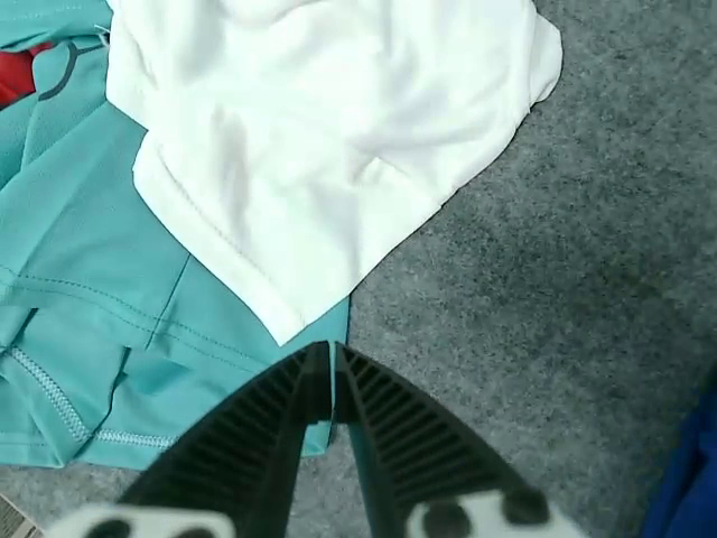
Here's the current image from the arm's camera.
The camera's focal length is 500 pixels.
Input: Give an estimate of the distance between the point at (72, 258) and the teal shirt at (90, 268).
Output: around 0.8 cm
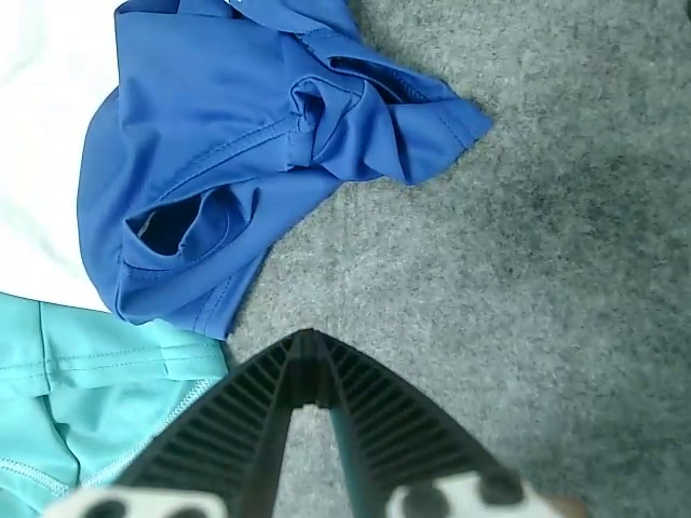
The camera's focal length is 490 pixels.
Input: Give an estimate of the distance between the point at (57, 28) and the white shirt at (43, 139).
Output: around 6.7 cm
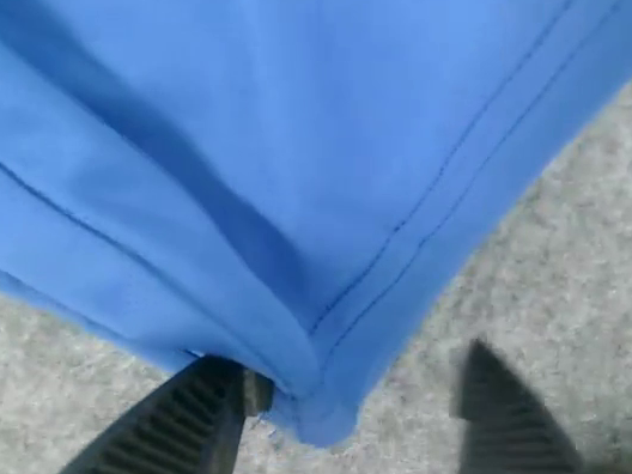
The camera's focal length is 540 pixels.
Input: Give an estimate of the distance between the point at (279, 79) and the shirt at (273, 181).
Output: around 2.4 cm
